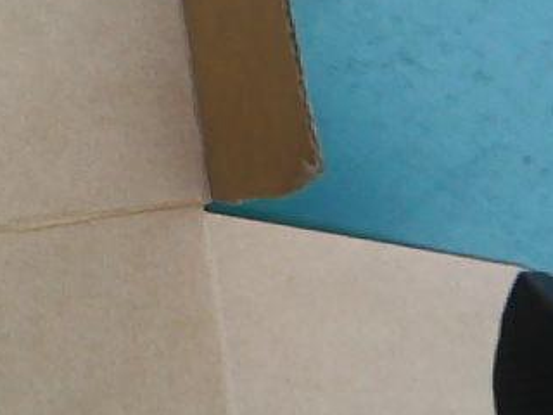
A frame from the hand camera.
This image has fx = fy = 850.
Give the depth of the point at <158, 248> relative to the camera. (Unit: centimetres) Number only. 25
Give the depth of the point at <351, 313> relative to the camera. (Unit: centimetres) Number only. 25
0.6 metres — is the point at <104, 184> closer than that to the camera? yes
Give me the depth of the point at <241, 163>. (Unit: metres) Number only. 0.22
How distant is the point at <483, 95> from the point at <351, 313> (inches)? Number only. 3
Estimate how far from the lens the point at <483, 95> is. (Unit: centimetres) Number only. 24
